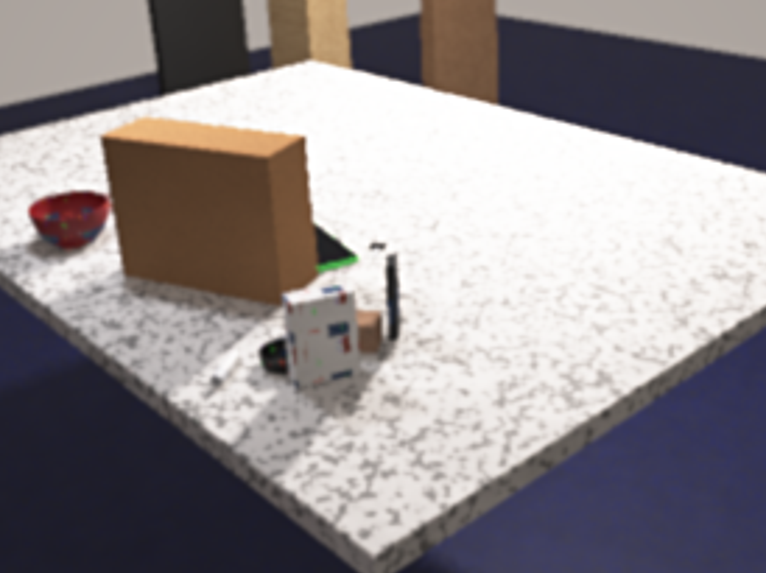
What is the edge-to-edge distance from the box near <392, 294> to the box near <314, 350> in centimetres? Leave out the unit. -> 5.7
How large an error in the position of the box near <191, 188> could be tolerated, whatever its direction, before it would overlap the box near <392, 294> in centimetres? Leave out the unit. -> 14.1
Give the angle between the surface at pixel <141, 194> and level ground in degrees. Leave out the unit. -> 90
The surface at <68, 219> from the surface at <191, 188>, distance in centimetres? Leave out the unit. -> 24.8
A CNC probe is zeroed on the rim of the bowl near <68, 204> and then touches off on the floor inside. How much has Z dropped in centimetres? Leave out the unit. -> 5.3
